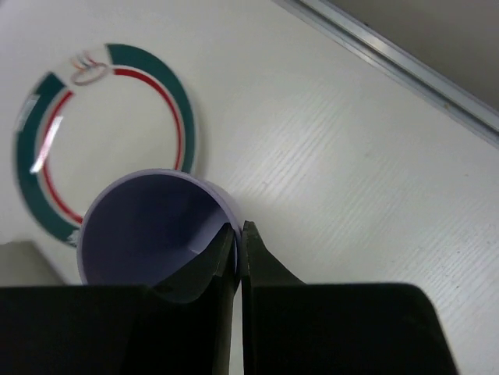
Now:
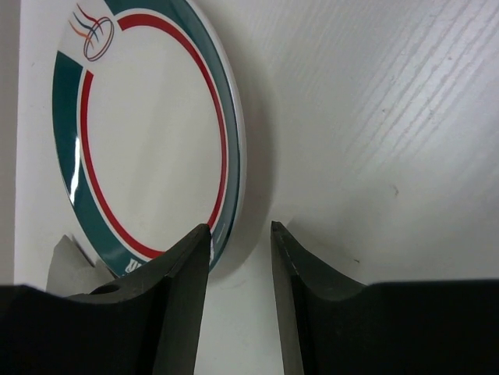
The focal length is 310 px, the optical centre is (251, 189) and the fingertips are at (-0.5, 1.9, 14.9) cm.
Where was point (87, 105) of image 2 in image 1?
[58, 111]
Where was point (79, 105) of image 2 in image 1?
[51, 110]
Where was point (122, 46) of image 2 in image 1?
[108, 83]
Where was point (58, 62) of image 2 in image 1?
[46, 78]
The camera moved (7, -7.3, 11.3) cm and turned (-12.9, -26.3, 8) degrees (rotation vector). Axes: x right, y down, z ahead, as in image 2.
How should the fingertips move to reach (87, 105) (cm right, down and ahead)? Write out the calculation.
Match in image 1: (58, 111)
Lens distortion: small
Without the rotation = (58, 111) rotated by (12.9, 26.3, -8) degrees = (202, 67)
Parallax in x = 202 − 87 = 115 px
Pixels from centre = 202 − 251 = -49 px
Depth = (focal length × move right − pixels from centre × move ahead) / parallax = (310 × 7 − (-49) × 11.3) / 115 = (2170 − (-553.7)) / 115 = 2723.7 / 115 = 23.7 cm
Right of the camera ≈ -12.7 cm
Down from the camera ≈ -6.5 cm
Offset = (right, down, depth) − fingertips = (-12.7, -6.5, 23.7) − (-0.5, 1.9, 14.9) = (-12.2, -8.4, 8.8) cm
If I closed now, would that point be between the fingertips? no
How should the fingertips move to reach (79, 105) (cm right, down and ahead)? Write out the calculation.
Match in image 1: (51, 110)
Lens distortion: small
Without the rotation = (51, 110) rotated by (12.9, 26.3, -8) degrees = (196, 67)
Parallax in x = 196 − 79 = 117 px
Pixels from centre = 196 − 251 = -55 px
Depth = (focal length × move right − pixels from centre × move ahead) / parallax = (310 × 7 − (-55) × 11.3) / 117 = (2170 − (-621.5)) / 117 = 2791.5 / 117 = 23.9 cm
Right of the camera = (x − centre x) × depth / focal length = (79 − 251) × 23.9 / 310 = -13.3 cm
Down from the camera = (y − centre y) × depth / focal length = (105 − 189) × 23.9 / 310 = -6.5 cm
Offset = (right, down, depth) − fingertips = (-13.3, -6.5, 23.9) − (-0.5, 1.9, 14.9) = (-12.8, -8.4, 9.0) cm
If I closed now, would that point be between the fingertips? no
